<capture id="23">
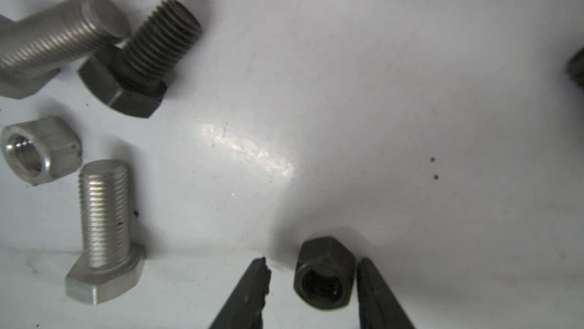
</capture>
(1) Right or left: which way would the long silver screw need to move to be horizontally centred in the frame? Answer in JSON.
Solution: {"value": "right"}
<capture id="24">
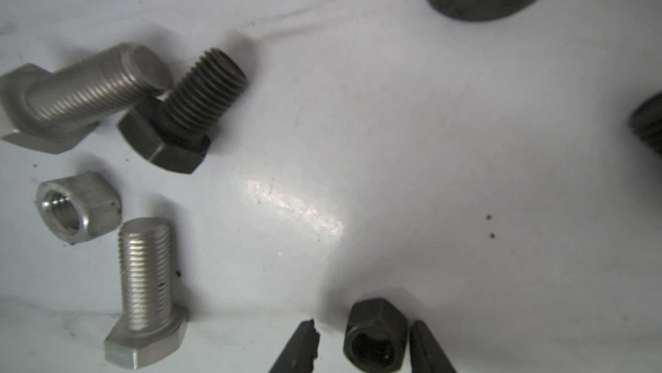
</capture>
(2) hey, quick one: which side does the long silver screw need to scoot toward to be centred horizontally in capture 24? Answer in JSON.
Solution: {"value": "right"}
